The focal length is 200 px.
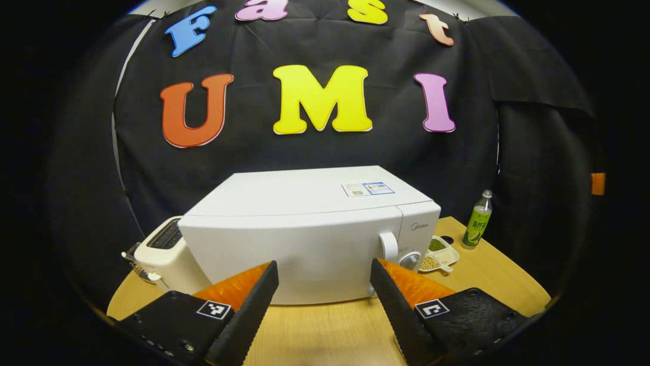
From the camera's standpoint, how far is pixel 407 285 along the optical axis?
99 millimetres

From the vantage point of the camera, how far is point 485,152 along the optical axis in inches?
24.47

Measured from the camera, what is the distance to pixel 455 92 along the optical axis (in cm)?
58.6

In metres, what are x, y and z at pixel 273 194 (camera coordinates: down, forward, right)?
(0.022, 0.312, -0.086)

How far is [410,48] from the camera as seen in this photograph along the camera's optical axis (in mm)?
552

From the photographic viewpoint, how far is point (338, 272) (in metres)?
0.268

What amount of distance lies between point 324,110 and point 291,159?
0.225 m

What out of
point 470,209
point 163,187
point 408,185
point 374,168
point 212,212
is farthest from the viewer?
point 470,209

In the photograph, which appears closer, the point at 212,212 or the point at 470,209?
the point at 212,212

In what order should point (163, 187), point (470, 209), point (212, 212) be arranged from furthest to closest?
point (470, 209), point (163, 187), point (212, 212)

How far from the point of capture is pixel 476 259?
0.379 meters

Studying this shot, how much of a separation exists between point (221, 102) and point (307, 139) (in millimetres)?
345

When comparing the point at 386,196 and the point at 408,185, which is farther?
the point at 408,185

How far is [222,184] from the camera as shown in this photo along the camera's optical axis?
0.375 metres

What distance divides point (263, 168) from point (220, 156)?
16.1 cm

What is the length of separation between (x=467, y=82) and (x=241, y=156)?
39.46 inches

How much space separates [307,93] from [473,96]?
0.719m

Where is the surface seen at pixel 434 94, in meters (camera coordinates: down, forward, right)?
(-0.402, 0.601, 0.437)

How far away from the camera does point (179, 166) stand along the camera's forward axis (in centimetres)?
53.5

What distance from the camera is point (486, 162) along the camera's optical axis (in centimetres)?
63.7

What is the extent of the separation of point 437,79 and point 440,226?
0.666 meters

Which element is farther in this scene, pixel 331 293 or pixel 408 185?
pixel 408 185

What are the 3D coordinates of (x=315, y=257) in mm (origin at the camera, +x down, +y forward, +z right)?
(119, 248, -14)
